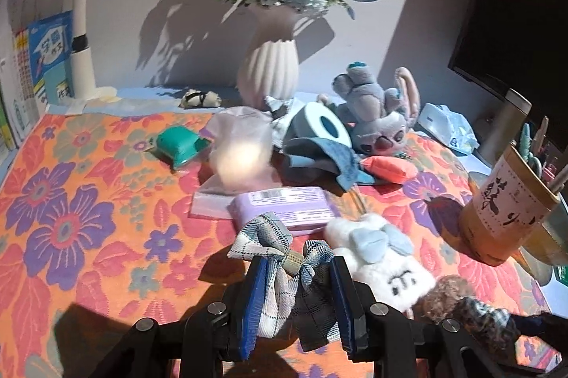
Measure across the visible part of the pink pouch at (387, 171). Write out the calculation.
Real size ~ 2.9 cm
Edge pixels: (386, 182), (391, 156)
Size in the image = sqrt((391 - 386)**2 + (182 - 156)**2) = 26 px
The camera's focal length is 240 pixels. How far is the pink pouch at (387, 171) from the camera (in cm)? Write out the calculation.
Distance from the camera = focal length * real size / size in the image = 240 * 2.9 / 26 = 26.8 cm
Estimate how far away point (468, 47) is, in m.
0.311
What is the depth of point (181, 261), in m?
0.163
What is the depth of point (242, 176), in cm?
20.3
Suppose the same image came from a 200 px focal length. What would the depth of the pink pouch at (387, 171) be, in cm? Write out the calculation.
Distance from the camera = focal length * real size / size in the image = 200 * 2.9 / 26 = 22.3 cm
